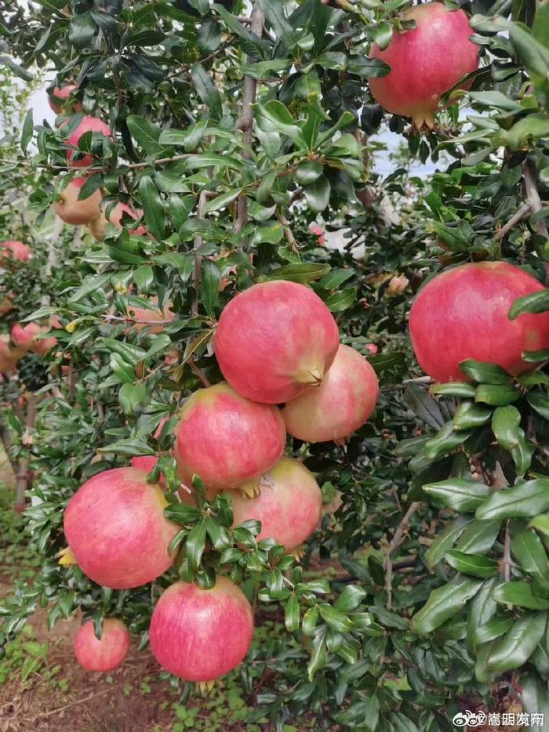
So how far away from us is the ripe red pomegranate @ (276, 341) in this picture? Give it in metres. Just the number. 0.524
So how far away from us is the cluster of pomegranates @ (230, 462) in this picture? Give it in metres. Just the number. 0.538
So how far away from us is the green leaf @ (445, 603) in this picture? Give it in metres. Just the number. 0.447
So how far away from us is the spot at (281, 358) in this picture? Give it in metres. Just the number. 0.521
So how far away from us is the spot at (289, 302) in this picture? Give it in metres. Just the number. 0.527
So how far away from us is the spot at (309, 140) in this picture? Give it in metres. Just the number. 0.495
